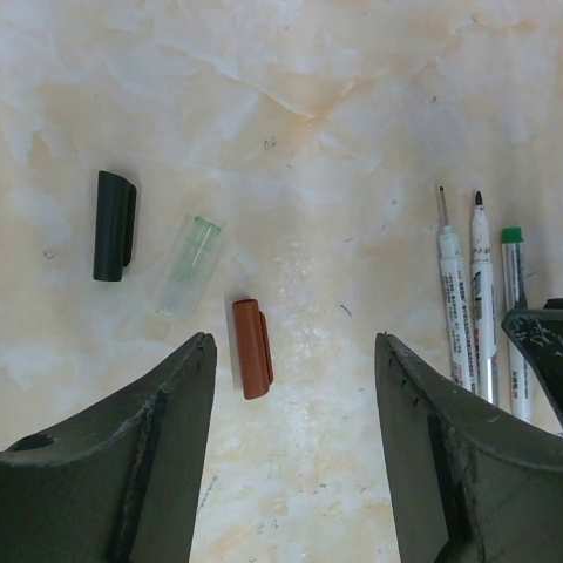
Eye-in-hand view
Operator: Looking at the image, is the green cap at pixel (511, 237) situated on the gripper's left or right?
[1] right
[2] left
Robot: [1] right
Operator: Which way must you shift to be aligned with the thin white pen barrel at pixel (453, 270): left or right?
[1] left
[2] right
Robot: [2] right
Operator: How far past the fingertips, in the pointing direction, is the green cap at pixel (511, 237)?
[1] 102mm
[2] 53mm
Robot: [1] 102mm
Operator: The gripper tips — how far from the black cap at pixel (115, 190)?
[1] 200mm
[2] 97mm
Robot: [2] 97mm
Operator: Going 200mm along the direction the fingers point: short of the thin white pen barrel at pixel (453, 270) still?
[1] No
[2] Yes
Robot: [1] No
